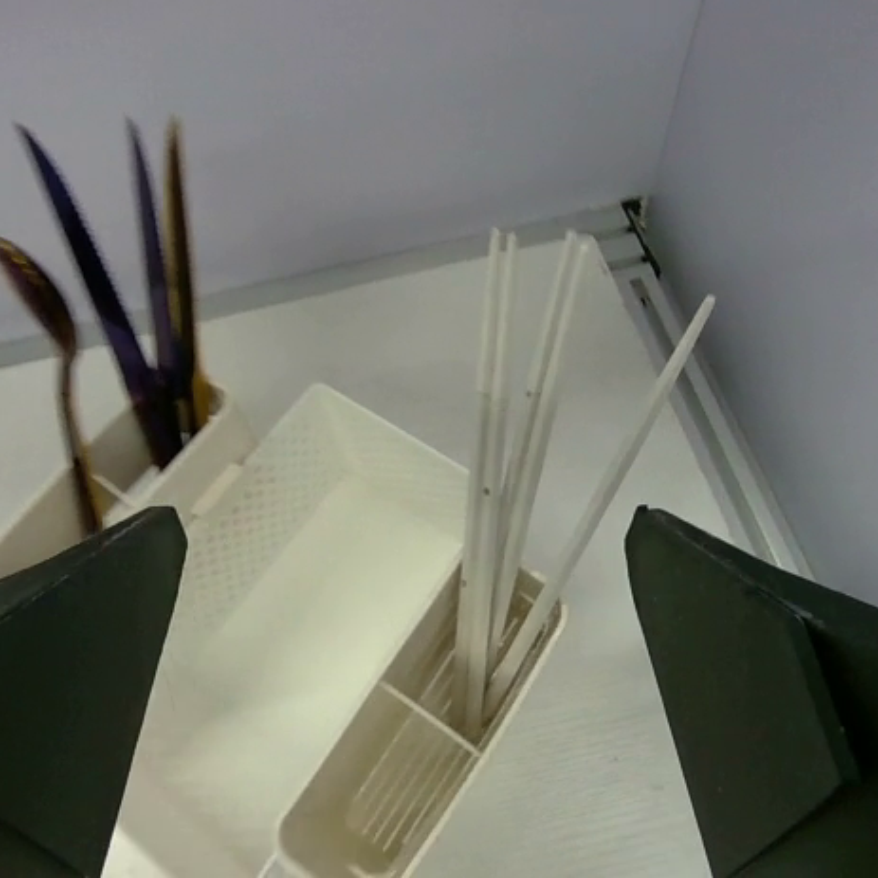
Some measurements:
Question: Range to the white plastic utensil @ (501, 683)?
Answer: 27.8 centimeters

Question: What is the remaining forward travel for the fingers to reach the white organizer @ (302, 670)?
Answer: 7.7 centimeters

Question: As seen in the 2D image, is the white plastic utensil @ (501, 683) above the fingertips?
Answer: no

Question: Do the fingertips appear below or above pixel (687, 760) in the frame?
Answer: above

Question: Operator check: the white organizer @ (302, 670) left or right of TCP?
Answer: left

